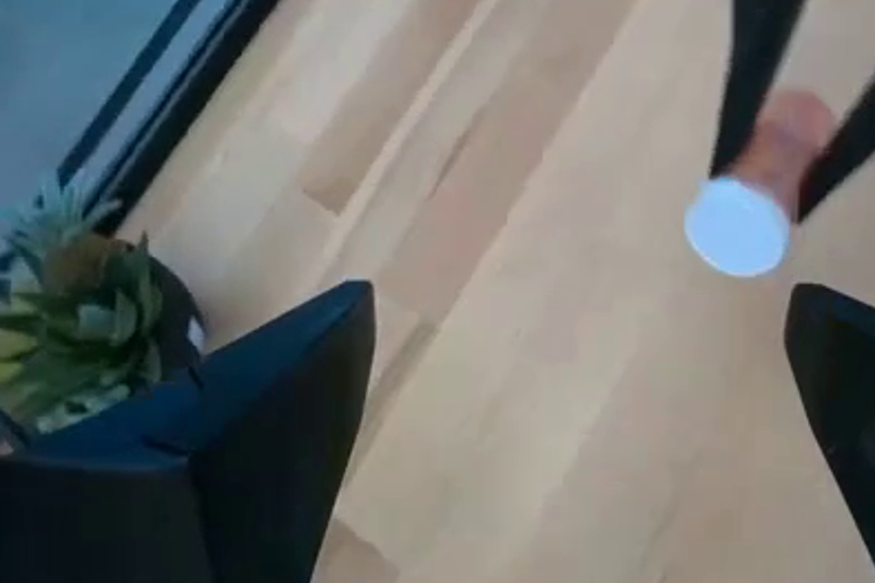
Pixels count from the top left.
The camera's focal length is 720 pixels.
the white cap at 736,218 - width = 2.6 centimeters
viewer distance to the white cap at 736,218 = 18.8 centimeters
